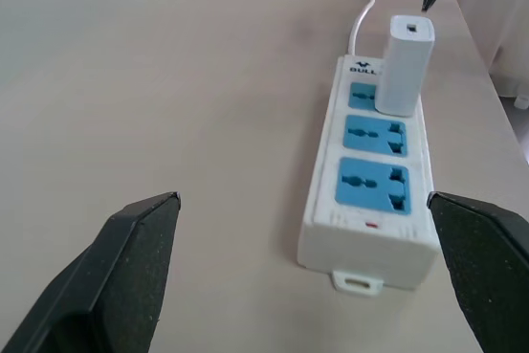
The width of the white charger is 2.2 cm.
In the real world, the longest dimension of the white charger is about 5.5 cm.
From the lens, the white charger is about 20.1 cm away.
